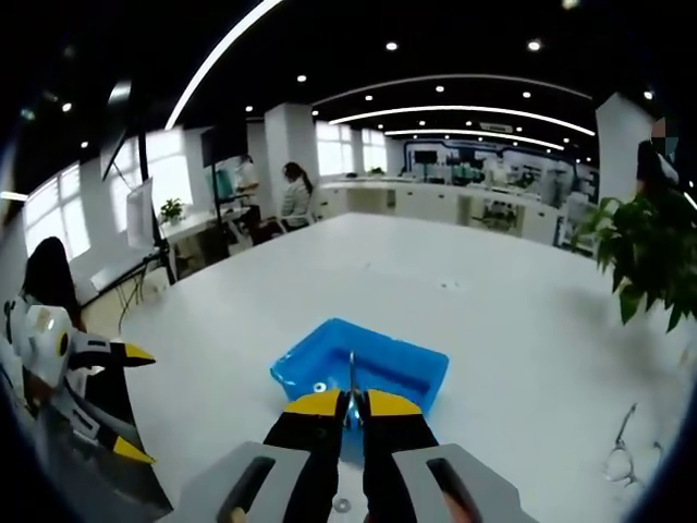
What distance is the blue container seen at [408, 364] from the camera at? The camera is 0.261 m from the blue container seen at [408, 364].
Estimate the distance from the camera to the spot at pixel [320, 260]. 0.638 m from the camera.
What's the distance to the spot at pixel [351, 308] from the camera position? It's 0.423 m away.
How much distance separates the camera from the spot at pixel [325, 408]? Maybe 0.081 m.
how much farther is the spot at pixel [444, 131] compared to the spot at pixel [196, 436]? It's 4.445 m deeper.
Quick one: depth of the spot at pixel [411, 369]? I'd say 0.262 m.
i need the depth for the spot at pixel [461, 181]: I'd estimate 4.534 m.
